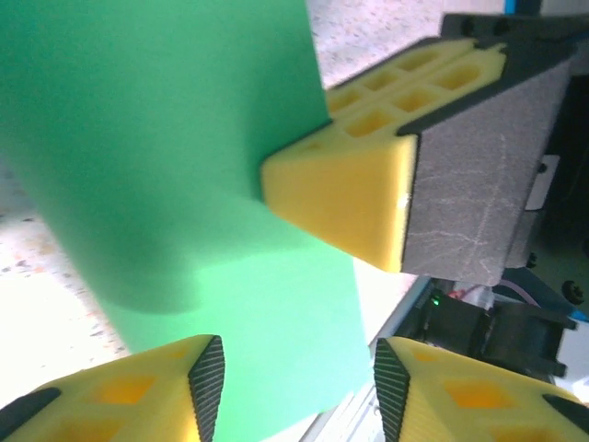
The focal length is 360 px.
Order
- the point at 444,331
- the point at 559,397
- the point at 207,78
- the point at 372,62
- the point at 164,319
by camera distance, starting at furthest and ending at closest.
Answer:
the point at 444,331, the point at 372,62, the point at 164,319, the point at 207,78, the point at 559,397

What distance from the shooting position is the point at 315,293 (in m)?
0.121

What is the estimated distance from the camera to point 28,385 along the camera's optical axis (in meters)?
0.121

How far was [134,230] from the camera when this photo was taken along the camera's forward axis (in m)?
0.092

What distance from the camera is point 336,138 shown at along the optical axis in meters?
0.085

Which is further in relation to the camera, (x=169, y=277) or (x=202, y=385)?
(x=169, y=277)

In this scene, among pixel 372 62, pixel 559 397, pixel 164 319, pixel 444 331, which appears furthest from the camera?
pixel 444 331

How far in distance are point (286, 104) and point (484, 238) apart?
2.30 inches

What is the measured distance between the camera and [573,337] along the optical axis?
33.1cm

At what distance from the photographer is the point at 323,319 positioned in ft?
0.419

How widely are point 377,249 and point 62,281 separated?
0.350 ft

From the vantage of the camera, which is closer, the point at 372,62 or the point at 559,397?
the point at 559,397

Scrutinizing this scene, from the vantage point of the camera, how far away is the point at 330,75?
0.207 m

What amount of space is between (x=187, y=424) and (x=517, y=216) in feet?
0.281

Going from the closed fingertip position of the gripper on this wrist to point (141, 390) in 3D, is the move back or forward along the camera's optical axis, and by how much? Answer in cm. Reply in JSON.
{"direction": "back", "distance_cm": 2.7}

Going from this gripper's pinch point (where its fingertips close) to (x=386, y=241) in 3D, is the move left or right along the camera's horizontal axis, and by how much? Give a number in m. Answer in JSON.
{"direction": "right", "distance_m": 0.019}

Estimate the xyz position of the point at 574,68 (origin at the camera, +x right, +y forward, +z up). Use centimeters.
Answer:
(5.5, 7.0, 3.0)

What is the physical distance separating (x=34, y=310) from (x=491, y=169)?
14.0 centimetres

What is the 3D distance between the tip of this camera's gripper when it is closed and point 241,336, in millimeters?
30

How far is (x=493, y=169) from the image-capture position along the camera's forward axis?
0.249 ft

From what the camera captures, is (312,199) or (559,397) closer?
(559,397)

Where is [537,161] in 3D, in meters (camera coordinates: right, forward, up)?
(0.052, 0.077, 0.013)

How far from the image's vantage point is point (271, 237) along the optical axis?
4.16 inches

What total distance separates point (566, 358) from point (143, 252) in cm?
38.9

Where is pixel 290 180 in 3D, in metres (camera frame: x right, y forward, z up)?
(-0.001, 0.089, 0.010)

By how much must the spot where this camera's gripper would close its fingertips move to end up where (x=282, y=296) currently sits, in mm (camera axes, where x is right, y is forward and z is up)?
(-5, 23, 10)

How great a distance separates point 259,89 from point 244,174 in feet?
0.071
